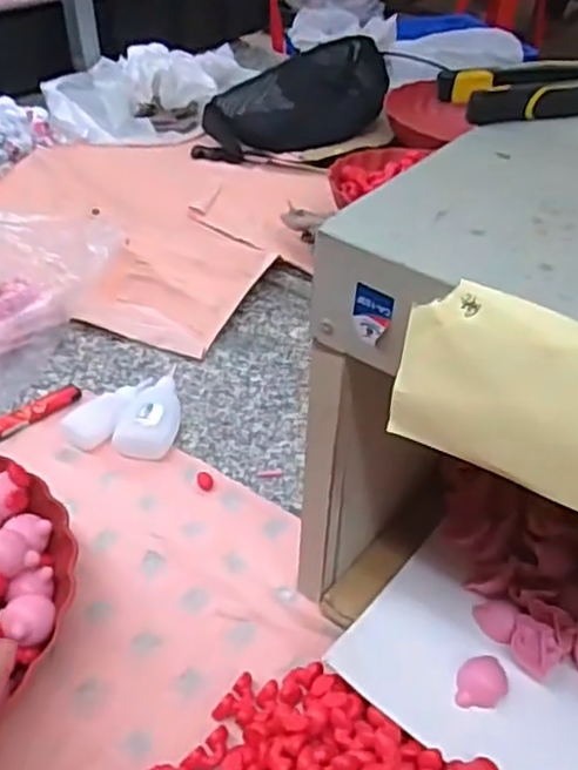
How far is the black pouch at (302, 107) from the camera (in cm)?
111.3
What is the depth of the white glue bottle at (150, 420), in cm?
63.3
